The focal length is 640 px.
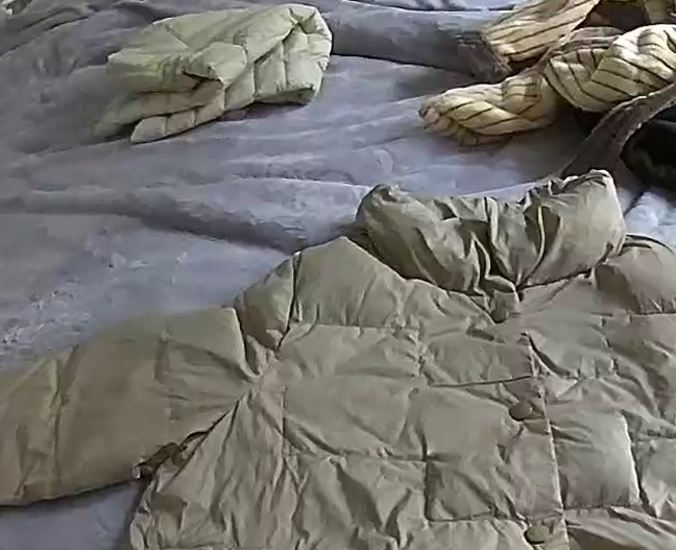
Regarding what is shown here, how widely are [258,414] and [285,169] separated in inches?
15.02

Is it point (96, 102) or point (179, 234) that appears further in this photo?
point (96, 102)

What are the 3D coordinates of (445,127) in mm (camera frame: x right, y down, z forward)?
(125, -180, 751)

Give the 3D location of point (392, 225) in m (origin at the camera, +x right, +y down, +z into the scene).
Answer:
(0.045, -0.042, 0.542)

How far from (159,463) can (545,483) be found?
258 millimetres

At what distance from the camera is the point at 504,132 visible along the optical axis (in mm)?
735

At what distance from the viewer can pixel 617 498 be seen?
1.148 feet

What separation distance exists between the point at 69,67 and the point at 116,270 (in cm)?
78.1

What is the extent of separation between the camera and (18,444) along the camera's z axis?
17.47 inches

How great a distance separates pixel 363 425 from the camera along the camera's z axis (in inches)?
16.48

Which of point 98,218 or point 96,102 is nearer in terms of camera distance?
point 98,218

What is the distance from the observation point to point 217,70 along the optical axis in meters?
0.838

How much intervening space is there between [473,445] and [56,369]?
34.6 centimetres

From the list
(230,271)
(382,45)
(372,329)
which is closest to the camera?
(372,329)

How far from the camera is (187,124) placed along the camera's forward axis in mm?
872

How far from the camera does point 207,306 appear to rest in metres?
0.566

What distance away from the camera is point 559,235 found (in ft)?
1.680

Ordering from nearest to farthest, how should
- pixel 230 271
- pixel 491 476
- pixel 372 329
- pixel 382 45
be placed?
pixel 491 476
pixel 372 329
pixel 230 271
pixel 382 45

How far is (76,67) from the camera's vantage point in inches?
47.12

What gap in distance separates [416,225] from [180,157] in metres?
0.403

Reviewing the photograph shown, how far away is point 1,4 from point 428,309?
1.458 m

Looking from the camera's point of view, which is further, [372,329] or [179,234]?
[179,234]

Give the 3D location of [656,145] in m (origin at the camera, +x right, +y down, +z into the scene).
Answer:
(0.334, -0.159, 0.628)
